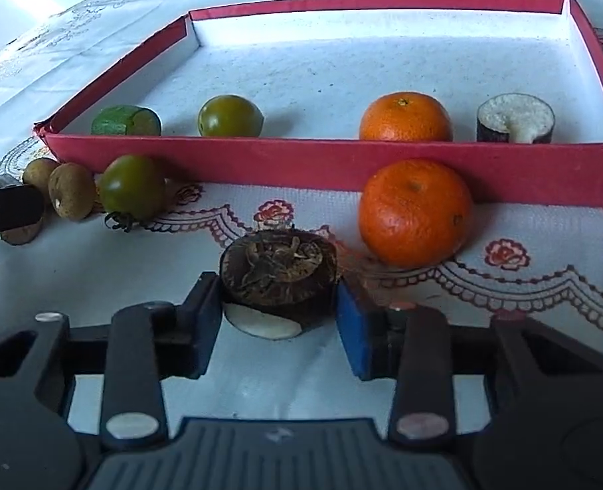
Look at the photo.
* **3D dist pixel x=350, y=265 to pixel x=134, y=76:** 0.247 m
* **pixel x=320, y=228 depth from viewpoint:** 0.216 m
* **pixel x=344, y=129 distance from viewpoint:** 0.268 m
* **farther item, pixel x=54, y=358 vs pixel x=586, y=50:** pixel x=586, y=50
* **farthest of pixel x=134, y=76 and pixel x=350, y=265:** pixel x=134, y=76
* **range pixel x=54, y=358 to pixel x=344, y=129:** 0.221 m
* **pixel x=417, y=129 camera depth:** 0.201 m
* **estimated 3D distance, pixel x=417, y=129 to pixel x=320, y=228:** 0.060 m
